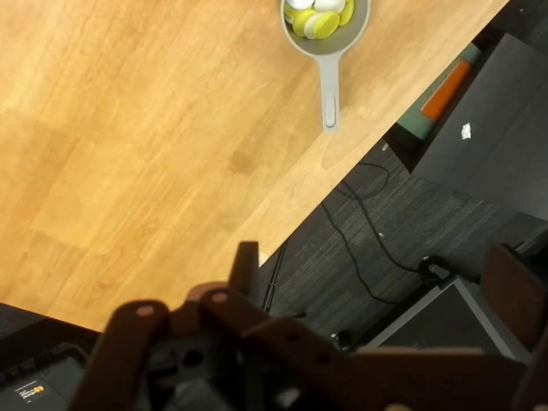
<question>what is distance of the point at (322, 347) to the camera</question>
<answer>It's roughly 8.8 cm from the lens.</answer>
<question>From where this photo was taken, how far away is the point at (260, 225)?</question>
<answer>Approximately 59.8 cm.</answer>
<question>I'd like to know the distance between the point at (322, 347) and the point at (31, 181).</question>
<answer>52.3 cm</answer>
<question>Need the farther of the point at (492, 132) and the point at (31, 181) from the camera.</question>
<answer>That's the point at (492, 132).</answer>
